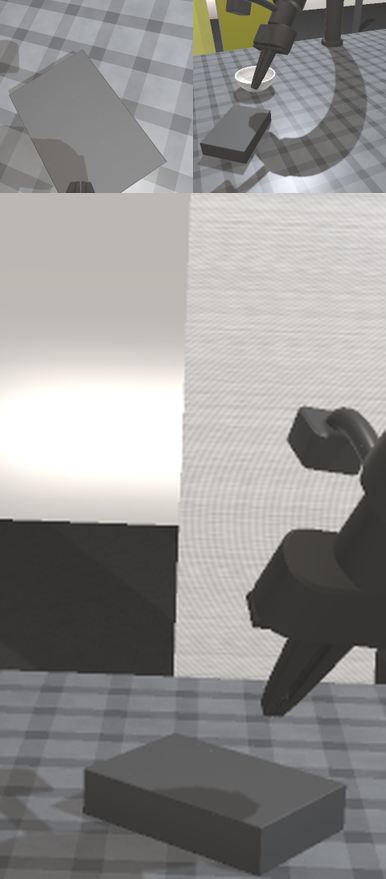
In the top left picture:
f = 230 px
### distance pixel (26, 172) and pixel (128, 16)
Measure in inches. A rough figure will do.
8 in.

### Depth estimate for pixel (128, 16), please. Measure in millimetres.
282 mm.

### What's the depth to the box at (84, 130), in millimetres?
206 mm.

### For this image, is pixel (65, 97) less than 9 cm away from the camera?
Nope.

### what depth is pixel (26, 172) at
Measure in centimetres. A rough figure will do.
23 cm.

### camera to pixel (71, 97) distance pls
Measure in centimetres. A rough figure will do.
22 cm.

